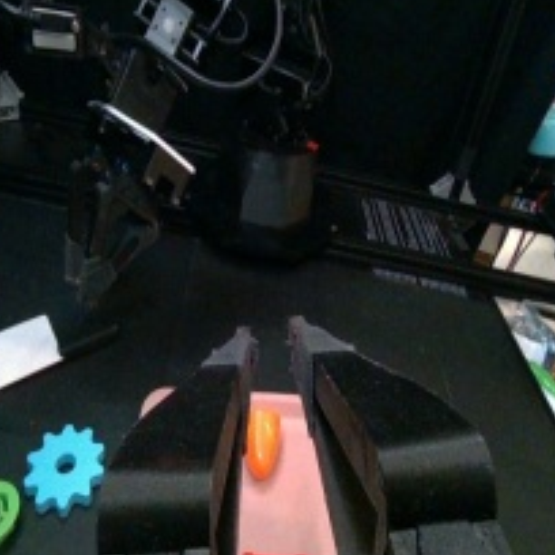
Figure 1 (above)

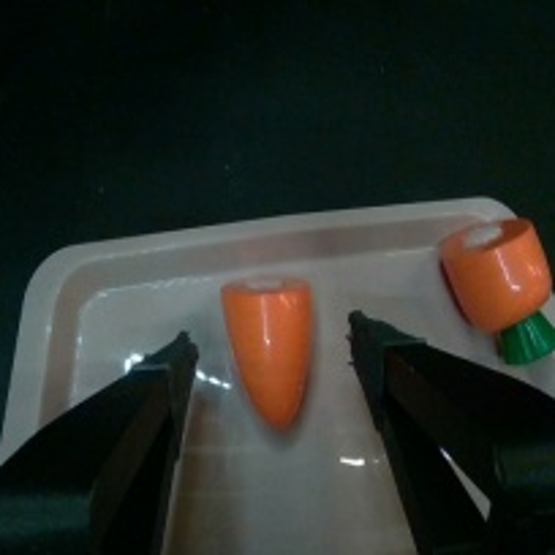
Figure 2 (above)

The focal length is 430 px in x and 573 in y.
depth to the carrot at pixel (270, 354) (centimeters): 14.8
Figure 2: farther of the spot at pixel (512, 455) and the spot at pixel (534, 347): spot at pixel (534, 347)
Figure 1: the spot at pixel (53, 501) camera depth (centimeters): 27.9
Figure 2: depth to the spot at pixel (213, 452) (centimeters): 16.0
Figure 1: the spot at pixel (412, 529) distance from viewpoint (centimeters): 7.2
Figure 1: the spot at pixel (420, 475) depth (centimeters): 7.2
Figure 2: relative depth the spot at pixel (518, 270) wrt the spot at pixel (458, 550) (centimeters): 5.9
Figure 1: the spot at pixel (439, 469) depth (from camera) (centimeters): 7.3
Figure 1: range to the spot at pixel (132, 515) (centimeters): 6.9
